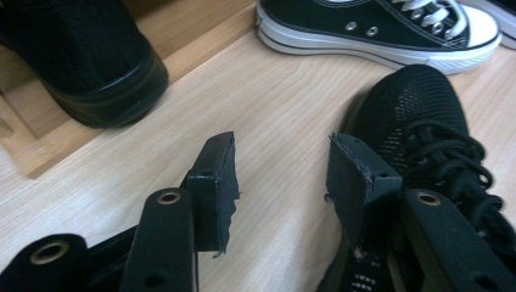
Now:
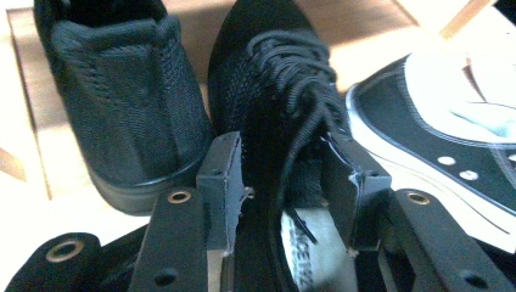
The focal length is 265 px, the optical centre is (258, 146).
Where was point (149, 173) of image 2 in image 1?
[105, 75]
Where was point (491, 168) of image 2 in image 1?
[382, 14]
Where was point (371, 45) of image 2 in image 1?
out of view
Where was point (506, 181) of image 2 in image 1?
[396, 21]
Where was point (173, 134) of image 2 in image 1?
[113, 37]
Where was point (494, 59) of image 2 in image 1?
out of view
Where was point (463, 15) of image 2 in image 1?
out of view
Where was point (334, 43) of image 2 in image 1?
out of view
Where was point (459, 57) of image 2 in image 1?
out of view
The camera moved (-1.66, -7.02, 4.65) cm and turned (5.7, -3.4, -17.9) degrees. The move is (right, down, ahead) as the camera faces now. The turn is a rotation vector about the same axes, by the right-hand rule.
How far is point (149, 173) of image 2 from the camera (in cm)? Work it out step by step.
In image 1: (105, 75)
Lens distortion: small
With the camera's turn undone = (105, 75) rotated by (-5.7, 3.4, 17.9) degrees = (152, 65)
Shift in y = 65 - 173 = -108 px
Pixels from centre = 65 - 146 = -81 px
Depth = (focal length * move down - pixels from centre * move ahead) / shift = (265 * (-7.02) - (-81) * 4.65) / (-108) = (-1860.3 - (-376.65)) / (-108) = -1483.65 / (-108) = 13.7 cm
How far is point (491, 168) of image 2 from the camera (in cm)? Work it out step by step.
In image 1: (382, 14)
Lens distortion: small
With the camera's turn undone = (382, 14) rotated by (-5.7, 3.4, 17.9) degrees = (428, 87)
Shift in y = 87 - 168 = -81 px
Pixels from centre = 87 - 146 = -59 px
Depth = (focal length * move down - pixels from centre * move ahead) / shift = (265 * (-7.02) - (-59) * 4.65) / (-81) = (-1860.3 - (-274.35)) / (-81) = -1585.95 / (-81) = 19.6 cm
